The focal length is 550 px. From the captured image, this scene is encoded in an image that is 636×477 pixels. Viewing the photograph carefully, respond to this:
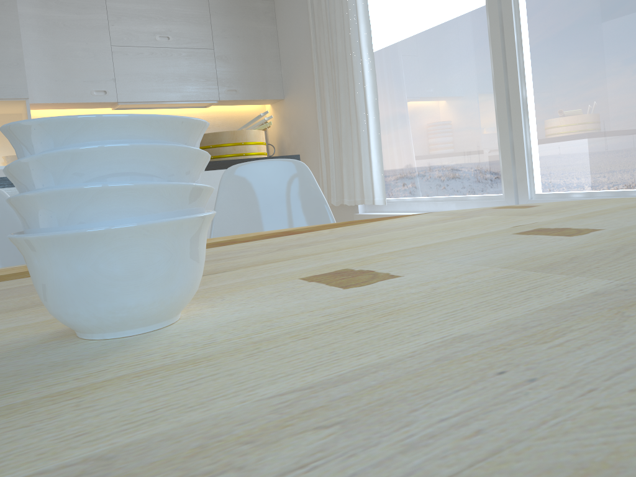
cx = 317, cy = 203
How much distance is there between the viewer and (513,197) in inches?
114

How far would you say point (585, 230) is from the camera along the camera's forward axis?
0.69 meters

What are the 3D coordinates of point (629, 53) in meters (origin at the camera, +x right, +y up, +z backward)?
(1.32, 0.64, -2.34)

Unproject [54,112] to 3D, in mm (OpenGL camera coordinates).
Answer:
(-2027, 700, -4225)

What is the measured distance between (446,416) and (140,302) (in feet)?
0.79

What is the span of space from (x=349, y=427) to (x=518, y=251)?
0.43m

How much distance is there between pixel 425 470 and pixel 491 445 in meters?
0.03

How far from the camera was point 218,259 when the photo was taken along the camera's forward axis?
79 centimetres

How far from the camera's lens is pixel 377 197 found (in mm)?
3656

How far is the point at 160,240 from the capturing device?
38 cm

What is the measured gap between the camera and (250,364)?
1.01 feet

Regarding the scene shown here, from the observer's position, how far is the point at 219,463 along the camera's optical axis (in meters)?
0.20

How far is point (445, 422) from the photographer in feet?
0.70

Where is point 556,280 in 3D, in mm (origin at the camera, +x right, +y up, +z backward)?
(189, -61, -435)

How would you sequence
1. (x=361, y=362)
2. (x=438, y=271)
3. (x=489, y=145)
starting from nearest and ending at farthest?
(x=361, y=362) → (x=438, y=271) → (x=489, y=145)

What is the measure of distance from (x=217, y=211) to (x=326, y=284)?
3.62 feet

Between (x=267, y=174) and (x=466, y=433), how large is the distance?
4.83 feet

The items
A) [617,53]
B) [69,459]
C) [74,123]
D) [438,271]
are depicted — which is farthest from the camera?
[617,53]

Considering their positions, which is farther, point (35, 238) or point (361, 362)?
point (35, 238)

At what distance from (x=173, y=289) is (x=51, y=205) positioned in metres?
0.10

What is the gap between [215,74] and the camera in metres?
4.48

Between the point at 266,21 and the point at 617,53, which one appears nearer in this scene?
the point at 617,53

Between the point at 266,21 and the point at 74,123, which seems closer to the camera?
the point at 74,123
